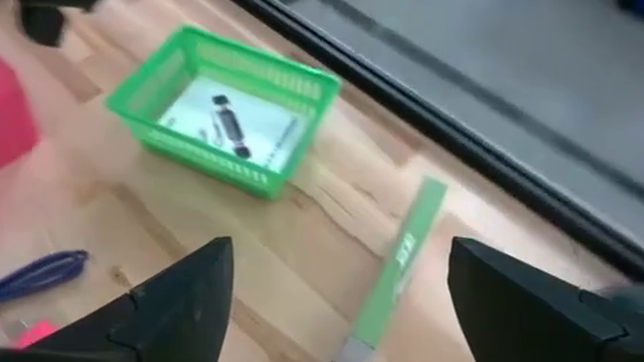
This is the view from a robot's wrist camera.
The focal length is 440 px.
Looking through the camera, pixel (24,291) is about 11.3 inches away.
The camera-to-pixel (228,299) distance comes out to 3.9 inches.
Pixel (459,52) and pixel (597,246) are 64.1 inches apart.
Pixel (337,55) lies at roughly 17.6 inches from the camera.
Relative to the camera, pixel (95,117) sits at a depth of 15.1 inches.
